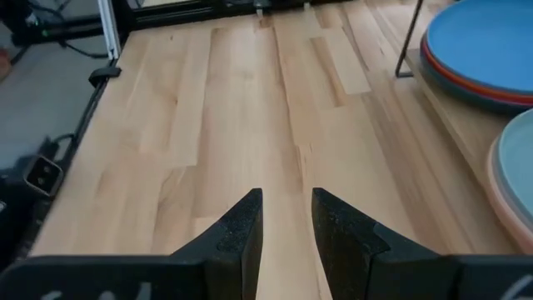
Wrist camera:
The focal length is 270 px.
> What's the lateral misalignment of the bright blue plate at column 480, row 32 relative to the jaws?
0.28 metres right
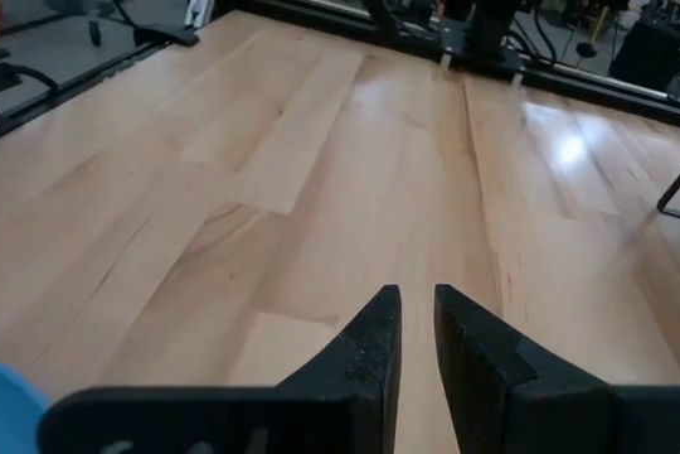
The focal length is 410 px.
> What's the lateral misalignment of the bright blue plate at column 14, row 404 relative to the jaws?
0.13 metres left
